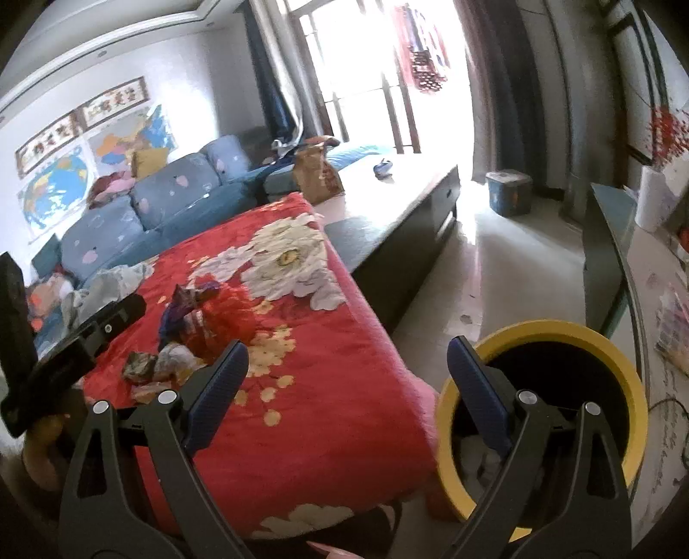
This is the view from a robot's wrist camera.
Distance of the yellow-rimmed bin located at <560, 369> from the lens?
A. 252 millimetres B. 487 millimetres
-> A
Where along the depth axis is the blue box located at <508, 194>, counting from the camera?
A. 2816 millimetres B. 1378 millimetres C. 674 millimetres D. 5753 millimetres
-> B
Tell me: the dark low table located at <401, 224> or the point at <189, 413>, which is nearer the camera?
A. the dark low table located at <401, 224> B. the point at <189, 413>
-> B
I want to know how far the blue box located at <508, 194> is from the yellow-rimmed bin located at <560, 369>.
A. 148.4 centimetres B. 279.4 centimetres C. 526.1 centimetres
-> A
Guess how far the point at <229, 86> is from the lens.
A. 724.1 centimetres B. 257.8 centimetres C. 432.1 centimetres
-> B
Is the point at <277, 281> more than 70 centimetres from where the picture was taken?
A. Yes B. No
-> B
